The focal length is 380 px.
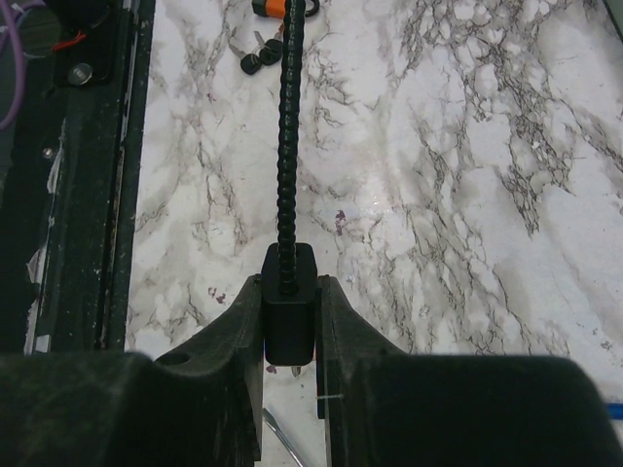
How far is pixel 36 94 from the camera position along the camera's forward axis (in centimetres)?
44.6

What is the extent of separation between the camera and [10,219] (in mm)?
402

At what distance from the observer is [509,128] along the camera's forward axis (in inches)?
14.47

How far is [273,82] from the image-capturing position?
41.4 centimetres

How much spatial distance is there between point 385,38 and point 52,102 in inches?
15.35

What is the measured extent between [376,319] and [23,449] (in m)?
0.32

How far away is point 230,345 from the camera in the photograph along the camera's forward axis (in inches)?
3.35

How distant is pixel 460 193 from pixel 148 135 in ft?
1.09

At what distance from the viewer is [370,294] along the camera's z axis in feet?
1.12

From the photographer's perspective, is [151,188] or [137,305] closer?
[137,305]

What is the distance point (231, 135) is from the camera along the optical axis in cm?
40.2

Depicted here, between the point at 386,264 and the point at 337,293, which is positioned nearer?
the point at 337,293

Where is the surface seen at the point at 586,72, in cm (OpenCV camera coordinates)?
(27.0, -16.3, 37.4)

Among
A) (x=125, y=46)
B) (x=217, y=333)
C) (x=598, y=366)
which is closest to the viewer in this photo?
(x=217, y=333)

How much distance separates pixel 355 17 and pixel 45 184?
1.277ft

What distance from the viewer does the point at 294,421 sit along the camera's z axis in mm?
318

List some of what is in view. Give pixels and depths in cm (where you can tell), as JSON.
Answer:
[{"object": "ribbed black cable", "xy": [285, 146]}, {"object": "padlock", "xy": [281, 7]}, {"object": "black rail", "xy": [87, 175], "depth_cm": 41.1}, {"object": "black block", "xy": [289, 311], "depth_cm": 12.1}]

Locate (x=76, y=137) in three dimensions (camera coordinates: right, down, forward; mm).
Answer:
(-268, -111, 425)
